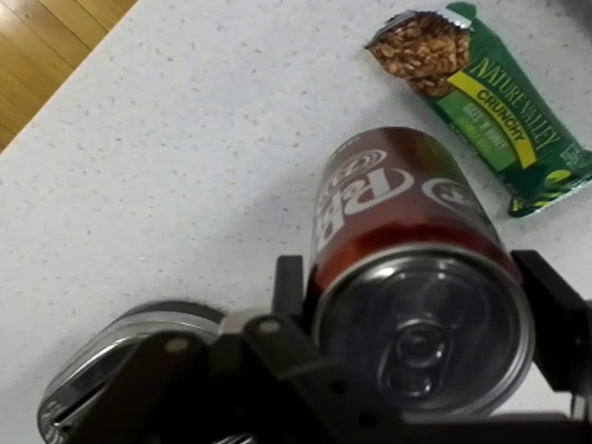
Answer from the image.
> Looking at this photo, what's the depth of the spot at <393, 328>? Roughly is fine.
Approximately 15 centimeters.
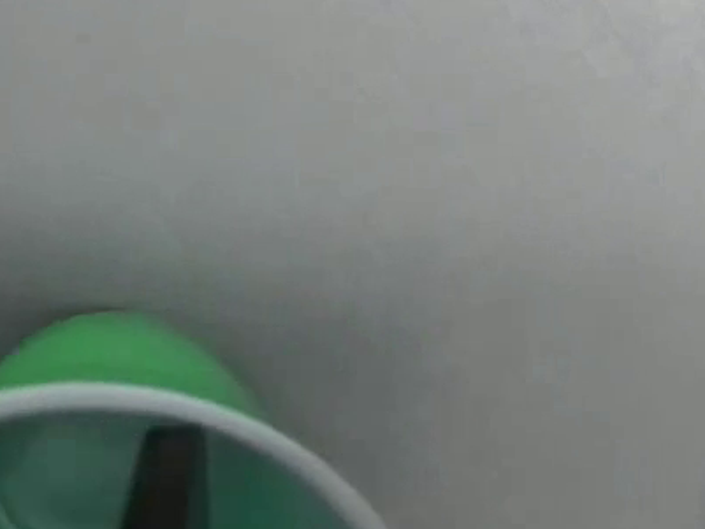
> Looking at this photo, what's the depth of the spot at <542, 132>? Roughly is fine.
Approximately 27 centimeters.
